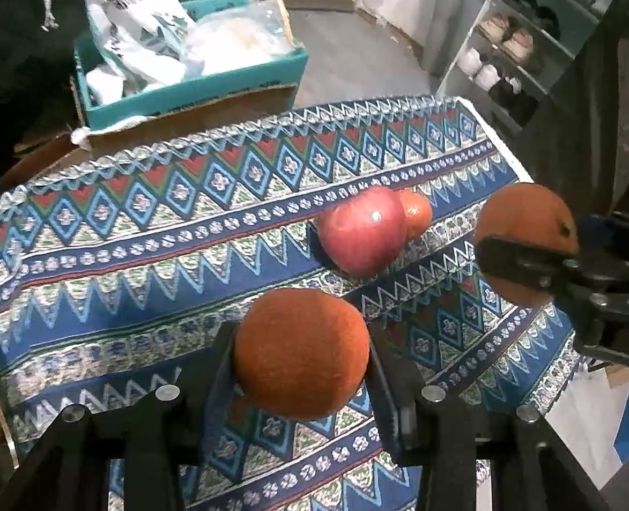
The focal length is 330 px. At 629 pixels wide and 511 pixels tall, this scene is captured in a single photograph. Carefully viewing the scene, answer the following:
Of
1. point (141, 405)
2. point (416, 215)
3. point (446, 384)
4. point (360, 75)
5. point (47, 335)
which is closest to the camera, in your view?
point (141, 405)

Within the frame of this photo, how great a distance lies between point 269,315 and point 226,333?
1.9cm

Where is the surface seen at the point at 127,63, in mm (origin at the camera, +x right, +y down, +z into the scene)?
(-267, -276, 357)

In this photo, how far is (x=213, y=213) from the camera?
0.272 metres

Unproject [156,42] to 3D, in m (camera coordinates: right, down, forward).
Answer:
(-0.229, -0.313, 0.368)

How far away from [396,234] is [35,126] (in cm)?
79.1

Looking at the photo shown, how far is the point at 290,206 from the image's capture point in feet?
0.984

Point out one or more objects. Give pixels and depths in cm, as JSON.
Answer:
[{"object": "patterned cloth", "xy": [150, 227], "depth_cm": 24.7}, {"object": "teal box", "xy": [193, 90], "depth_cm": 38.2}]

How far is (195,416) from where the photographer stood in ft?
0.227

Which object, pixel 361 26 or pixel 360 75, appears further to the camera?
pixel 361 26

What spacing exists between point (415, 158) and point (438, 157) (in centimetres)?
3.9

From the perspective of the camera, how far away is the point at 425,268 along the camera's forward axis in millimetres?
311

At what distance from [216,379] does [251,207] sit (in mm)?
221

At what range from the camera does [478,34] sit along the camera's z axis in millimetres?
843

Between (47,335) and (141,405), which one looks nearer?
(141,405)

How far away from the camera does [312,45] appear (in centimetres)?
116.9

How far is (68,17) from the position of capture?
0.927ft

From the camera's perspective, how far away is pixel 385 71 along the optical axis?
47.21 inches
